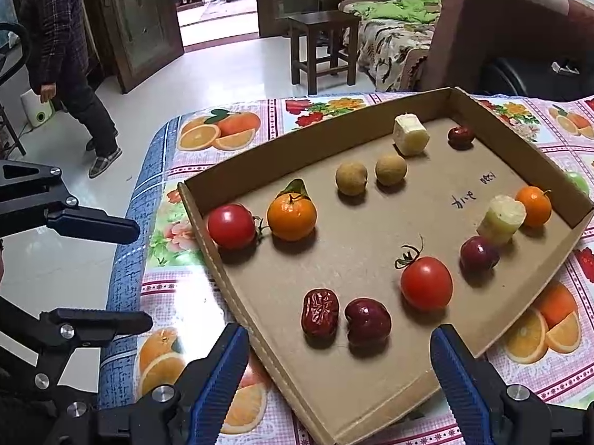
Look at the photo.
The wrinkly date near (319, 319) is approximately 2 centimeters in width.
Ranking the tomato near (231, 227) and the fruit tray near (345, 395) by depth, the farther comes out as the tomato.
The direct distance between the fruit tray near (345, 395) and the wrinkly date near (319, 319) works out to 5 centimeters.
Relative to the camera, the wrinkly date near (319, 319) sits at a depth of 18 centimeters.
